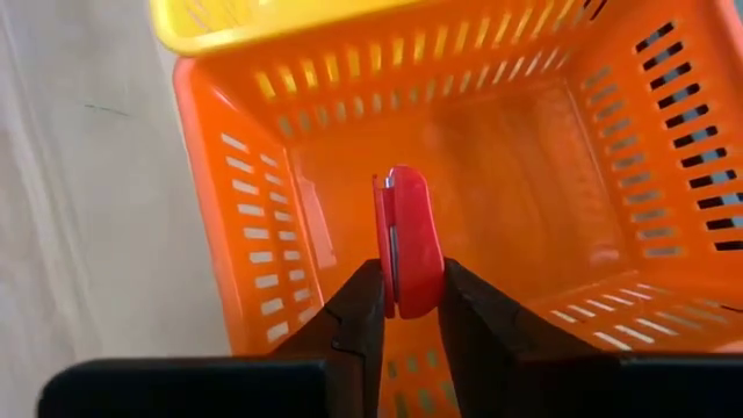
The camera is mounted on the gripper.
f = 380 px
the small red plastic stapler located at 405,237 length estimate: 3.8 centimeters
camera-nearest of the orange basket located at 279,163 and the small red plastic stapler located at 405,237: the small red plastic stapler
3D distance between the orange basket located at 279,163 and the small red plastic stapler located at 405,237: 6.9 centimeters
